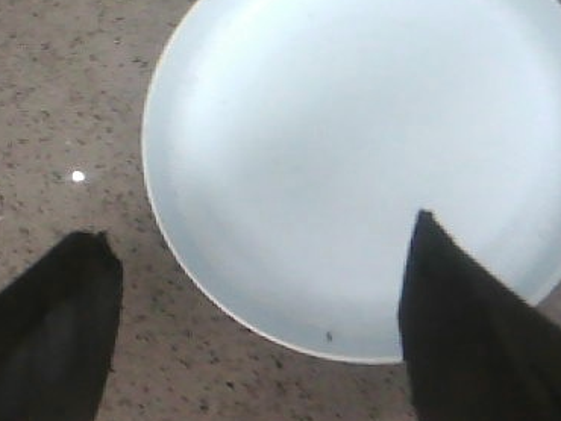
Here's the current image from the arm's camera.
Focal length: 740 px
what depth is the spot at (323, 338) at
A rough figure will do. Reply in plain English.
Roughly 11 in from the viewpoint.
Say which is nearer to the lens: the spot at (55, 273) or the spot at (481, 253). Reply in plain English.
The spot at (55, 273), by the look of it.
Does the spot at (38, 400) appear deeper in the image than the spot at (281, 179)? Answer yes or no.
no
Give me the range from the camera to the spot at (82, 5). A rough figure will do. Reply in plain English.
Estimated at 13 in.
what depth is the spot at (504, 217) at
A rough figure will do. Reply in plain English.
About 12 in.
Quick check: how far is the spot at (38, 400) from the spot at (481, 253)? A rough figure will do. Reply in plain English.
~9 in
